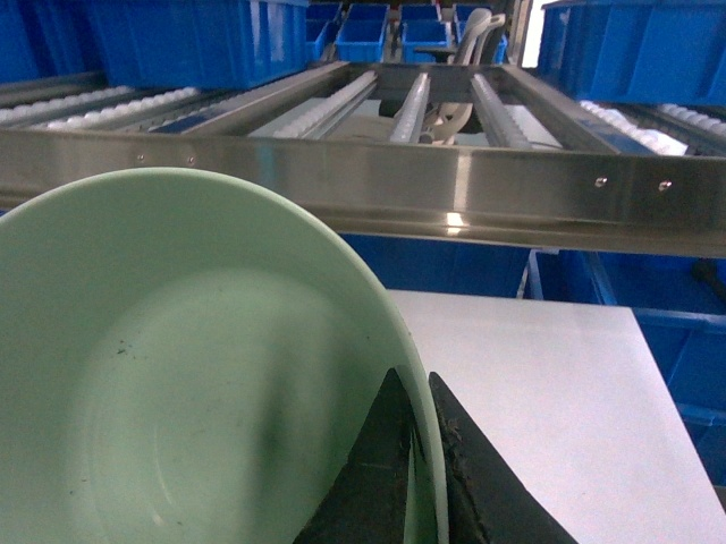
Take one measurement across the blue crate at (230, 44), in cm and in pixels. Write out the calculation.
Actual span ≈ 47.0 cm
Edges: (101, 44), (304, 44)
Span in pixels = 304 - 101 = 203 px
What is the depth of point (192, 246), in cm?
10.7
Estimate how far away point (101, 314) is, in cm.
12.1
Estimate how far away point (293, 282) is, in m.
0.11
